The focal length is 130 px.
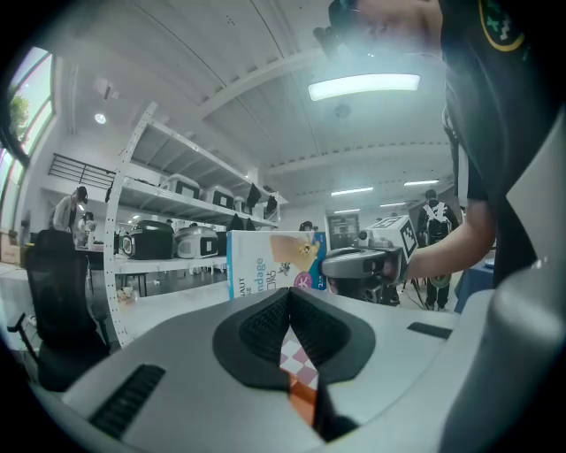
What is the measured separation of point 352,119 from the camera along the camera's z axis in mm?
1665

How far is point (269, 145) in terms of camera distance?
90.38 inches

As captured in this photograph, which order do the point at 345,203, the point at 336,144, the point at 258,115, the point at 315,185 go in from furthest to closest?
the point at 345,203 > the point at 315,185 > the point at 336,144 > the point at 258,115

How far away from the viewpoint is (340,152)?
249.8cm

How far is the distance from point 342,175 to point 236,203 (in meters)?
3.167

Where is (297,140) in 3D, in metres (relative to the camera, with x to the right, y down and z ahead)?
(0.230, -1.528, 2.194)

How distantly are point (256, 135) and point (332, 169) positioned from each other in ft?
6.677

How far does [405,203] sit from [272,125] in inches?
252.56

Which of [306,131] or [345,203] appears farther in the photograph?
[345,203]

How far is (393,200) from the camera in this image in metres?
4.936

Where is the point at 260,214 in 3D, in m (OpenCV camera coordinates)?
(-0.471, -0.183, 2.533)

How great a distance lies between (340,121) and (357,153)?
92.0cm

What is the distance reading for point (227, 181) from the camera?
1438mm

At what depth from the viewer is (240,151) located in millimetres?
2154

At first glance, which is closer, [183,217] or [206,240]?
[206,240]

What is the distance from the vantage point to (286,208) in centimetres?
570.1

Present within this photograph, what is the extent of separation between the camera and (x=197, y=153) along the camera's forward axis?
0.870 meters
